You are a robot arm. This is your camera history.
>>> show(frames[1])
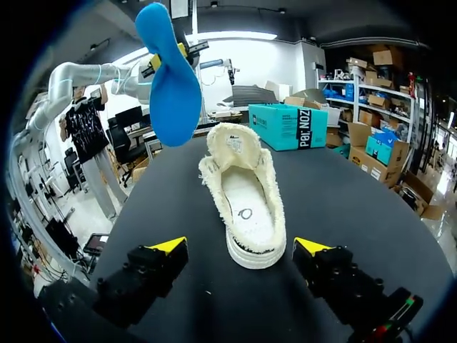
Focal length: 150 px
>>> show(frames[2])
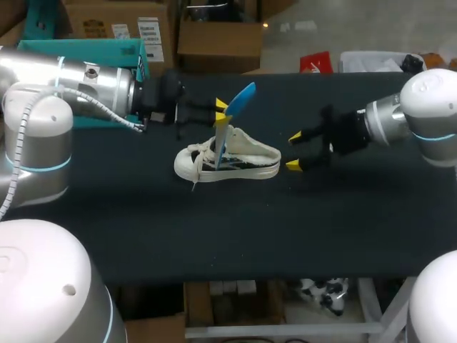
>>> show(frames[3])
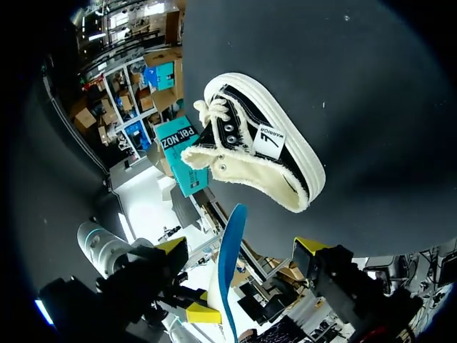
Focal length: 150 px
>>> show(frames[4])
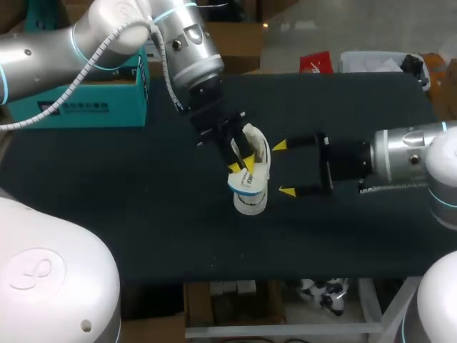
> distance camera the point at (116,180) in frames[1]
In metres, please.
1.384 metres
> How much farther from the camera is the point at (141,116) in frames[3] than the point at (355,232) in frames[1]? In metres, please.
2.111 metres
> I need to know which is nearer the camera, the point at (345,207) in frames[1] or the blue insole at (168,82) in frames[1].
the blue insole at (168,82) in frames[1]
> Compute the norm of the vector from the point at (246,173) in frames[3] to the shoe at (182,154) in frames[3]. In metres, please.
0.095 metres
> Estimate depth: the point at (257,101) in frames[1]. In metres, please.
2.879 metres
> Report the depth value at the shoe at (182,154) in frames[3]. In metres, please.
0.181 metres
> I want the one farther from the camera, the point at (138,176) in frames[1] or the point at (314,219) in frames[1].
the point at (138,176) in frames[1]
